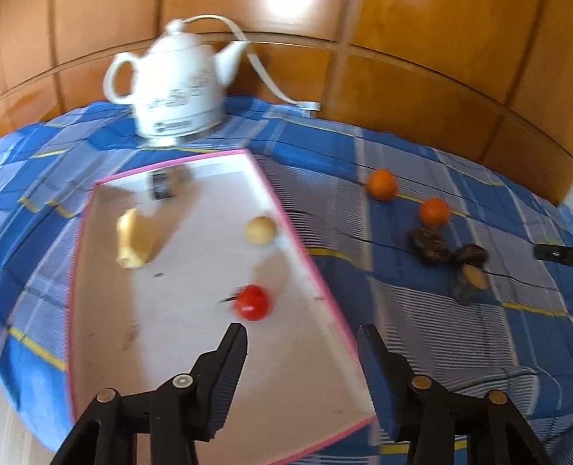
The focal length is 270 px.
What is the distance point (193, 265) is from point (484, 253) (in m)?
0.290

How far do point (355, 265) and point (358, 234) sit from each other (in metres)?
0.057

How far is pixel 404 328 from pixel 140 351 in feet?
0.675

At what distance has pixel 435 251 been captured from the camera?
0.806 feet

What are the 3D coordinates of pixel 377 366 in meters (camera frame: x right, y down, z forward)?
(0.030, 0.044, 0.078)

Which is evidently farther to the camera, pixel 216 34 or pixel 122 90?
pixel 122 90

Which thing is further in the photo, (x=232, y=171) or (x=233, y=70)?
(x=233, y=70)

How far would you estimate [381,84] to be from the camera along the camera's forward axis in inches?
17.77

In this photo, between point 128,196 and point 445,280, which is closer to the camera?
point 445,280

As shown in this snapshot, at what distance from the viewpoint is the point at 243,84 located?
19.46 inches

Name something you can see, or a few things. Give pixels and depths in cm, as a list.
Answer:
- red fruit (253, 301): 17.5 cm
- white tray (172, 332): 17.3 cm
- white kettle (175, 85): 31.4 cm

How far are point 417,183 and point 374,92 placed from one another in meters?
0.227

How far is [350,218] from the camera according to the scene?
29.0cm

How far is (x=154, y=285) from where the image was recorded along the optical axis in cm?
19.9

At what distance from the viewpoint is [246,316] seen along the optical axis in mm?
175

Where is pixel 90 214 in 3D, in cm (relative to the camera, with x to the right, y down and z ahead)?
(-20.2, -2.4, 22.4)

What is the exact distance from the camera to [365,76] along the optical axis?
447mm

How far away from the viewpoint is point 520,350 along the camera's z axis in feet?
0.595
